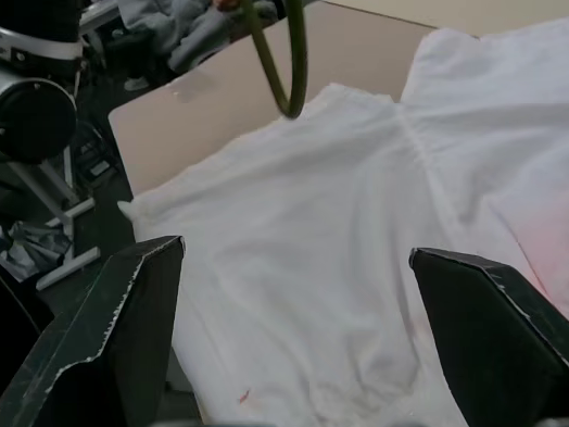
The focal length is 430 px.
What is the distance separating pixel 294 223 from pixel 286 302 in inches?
2.73

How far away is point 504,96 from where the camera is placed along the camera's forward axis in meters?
0.32

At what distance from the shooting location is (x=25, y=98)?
27.0cm

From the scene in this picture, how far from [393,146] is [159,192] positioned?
22.4cm

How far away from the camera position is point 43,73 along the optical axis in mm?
279

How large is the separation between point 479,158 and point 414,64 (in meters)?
0.16

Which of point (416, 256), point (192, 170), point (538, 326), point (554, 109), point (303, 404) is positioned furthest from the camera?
point (192, 170)

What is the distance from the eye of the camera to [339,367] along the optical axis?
0.23m

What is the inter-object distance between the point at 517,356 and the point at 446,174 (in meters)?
0.24

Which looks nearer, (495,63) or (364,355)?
(364,355)

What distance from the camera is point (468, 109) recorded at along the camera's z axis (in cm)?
33.3

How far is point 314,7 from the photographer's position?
68.0 centimetres

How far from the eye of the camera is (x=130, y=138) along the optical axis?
57.2cm

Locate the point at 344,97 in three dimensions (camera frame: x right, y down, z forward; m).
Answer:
(0.058, -0.113, 0.419)

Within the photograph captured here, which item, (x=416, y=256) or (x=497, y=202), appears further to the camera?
(x=497, y=202)

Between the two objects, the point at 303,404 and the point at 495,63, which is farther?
the point at 495,63

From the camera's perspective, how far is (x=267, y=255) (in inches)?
11.89

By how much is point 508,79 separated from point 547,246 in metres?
0.17

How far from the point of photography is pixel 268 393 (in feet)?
0.74

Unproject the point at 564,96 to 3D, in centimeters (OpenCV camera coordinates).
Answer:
(19.0, -8.0, 29.7)

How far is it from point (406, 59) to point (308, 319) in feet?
0.99

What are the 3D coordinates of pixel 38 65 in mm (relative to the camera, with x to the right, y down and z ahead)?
(-161, -97, 274)

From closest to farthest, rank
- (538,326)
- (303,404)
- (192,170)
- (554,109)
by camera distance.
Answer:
(538,326), (303,404), (554,109), (192,170)
